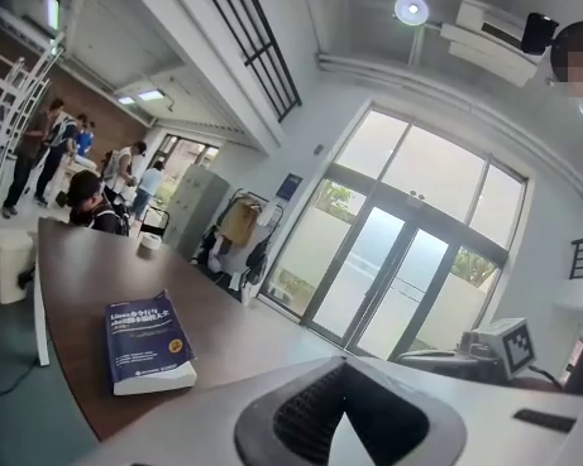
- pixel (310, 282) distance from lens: 302 centimetres
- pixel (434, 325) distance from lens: 207 centimetres
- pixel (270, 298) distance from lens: 320 centimetres
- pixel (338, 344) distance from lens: 259 centimetres
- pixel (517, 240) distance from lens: 166 centimetres
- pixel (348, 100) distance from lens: 334 centimetres
